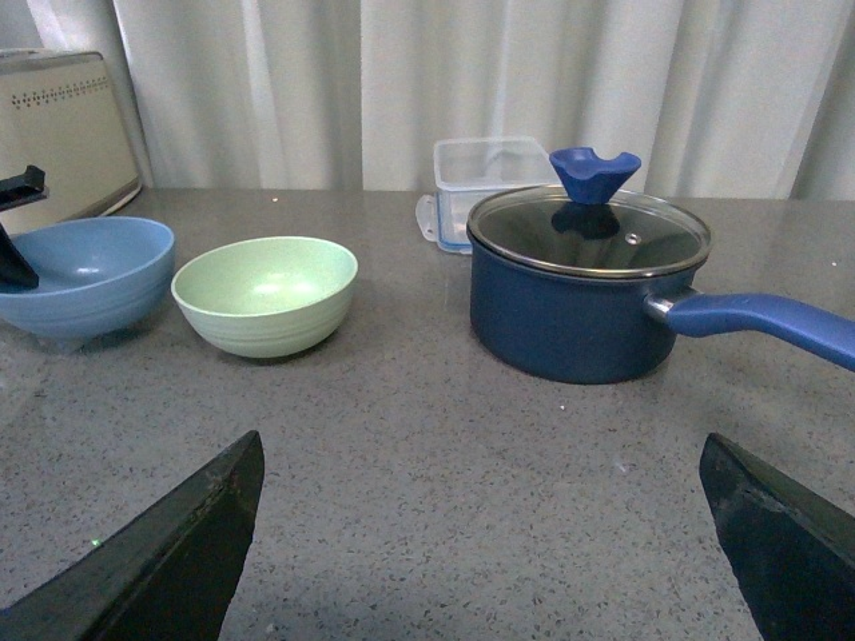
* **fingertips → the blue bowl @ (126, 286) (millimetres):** 337
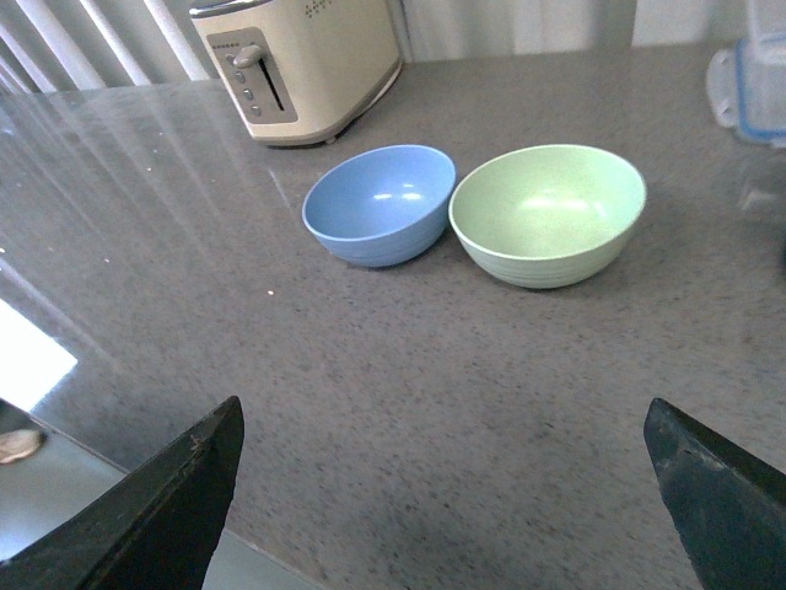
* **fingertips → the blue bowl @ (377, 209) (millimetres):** 374
